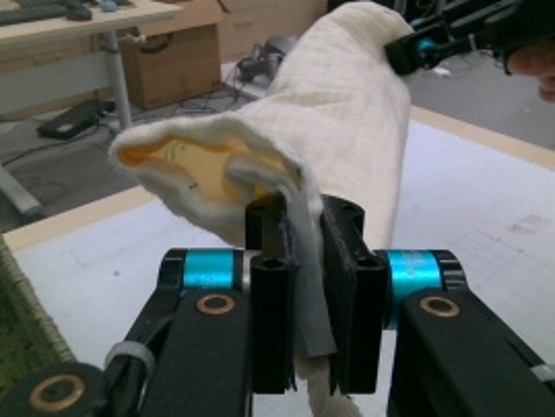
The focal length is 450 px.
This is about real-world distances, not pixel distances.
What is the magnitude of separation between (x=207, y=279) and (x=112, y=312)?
1.046 feet

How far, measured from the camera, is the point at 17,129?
2.239 m

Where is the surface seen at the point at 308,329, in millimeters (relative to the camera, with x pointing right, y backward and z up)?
(6, -89, -24)

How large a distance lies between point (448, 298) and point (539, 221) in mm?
484

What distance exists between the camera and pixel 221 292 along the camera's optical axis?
7.2 centimetres

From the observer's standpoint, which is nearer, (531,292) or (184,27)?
(531,292)

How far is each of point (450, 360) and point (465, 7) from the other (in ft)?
0.955

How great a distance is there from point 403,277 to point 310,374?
0.092 ft

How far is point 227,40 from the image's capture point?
290.7cm

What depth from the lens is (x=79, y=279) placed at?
0.399m

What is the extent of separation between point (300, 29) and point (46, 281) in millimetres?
3181

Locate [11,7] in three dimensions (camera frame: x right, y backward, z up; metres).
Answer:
(-0.905, -1.466, 0.685)

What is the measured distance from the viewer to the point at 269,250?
0.084m

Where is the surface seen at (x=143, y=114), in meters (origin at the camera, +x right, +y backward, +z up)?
(-0.723, -2.370, 0.505)

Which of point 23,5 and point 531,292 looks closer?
point 531,292

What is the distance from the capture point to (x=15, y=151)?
201.7cm

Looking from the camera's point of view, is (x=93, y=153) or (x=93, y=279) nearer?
(x=93, y=279)

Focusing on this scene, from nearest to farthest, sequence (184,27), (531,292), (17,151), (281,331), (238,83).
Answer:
(281,331) → (531,292) → (17,151) → (184,27) → (238,83)

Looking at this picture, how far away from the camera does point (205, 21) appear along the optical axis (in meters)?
2.356

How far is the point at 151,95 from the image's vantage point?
7.822 ft

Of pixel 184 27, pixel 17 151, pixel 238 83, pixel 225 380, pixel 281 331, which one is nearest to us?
pixel 225 380

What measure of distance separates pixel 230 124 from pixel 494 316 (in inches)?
3.09

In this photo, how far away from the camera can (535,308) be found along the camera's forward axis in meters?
0.380
